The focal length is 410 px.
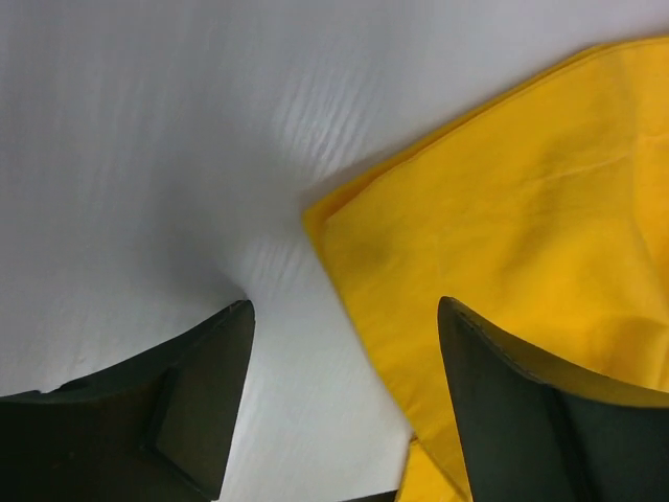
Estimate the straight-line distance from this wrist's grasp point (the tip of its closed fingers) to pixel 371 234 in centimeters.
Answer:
2.9

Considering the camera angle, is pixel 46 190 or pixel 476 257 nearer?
pixel 46 190

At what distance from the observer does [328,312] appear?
0.166 meters

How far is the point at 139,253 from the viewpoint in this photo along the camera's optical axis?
123 millimetres

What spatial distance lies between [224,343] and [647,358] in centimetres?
24.9

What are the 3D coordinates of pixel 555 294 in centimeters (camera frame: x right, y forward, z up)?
(11.9, 22.4, -2.4)

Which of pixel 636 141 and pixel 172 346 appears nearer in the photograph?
pixel 172 346

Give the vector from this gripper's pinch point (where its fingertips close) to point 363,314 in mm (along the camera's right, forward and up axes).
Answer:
(9, 24, -7)

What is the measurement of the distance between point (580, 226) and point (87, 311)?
0.723 ft

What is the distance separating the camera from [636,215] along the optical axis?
22.1cm

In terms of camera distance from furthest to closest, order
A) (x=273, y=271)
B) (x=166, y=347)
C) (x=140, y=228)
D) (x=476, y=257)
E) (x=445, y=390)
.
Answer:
1. (x=445, y=390)
2. (x=476, y=257)
3. (x=273, y=271)
4. (x=140, y=228)
5. (x=166, y=347)

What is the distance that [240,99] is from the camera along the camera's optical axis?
0.115 metres

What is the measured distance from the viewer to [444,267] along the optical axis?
0.592 feet

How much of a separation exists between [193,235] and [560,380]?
0.106 m

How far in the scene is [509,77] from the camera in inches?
5.93

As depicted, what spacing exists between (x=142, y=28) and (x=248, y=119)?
33 mm

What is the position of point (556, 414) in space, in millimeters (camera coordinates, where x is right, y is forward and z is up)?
(33, 62, -25)

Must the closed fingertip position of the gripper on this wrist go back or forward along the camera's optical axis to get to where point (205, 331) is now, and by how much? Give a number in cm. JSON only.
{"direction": "back", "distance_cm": 4.3}

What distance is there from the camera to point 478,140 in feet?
0.510

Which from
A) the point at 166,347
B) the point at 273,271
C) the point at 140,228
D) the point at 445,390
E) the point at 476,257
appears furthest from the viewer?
the point at 445,390

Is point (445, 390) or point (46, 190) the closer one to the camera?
point (46, 190)

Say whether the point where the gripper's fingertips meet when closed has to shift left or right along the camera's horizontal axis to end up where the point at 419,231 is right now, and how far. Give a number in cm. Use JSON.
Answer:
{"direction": "right", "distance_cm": 3.1}

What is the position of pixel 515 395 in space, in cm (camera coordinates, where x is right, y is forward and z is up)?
(3.3, 7.7, -2.7)

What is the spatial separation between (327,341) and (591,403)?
5.03 inches

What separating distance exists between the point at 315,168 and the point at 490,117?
7.1cm

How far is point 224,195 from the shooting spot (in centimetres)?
12.6

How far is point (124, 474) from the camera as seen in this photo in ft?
0.216
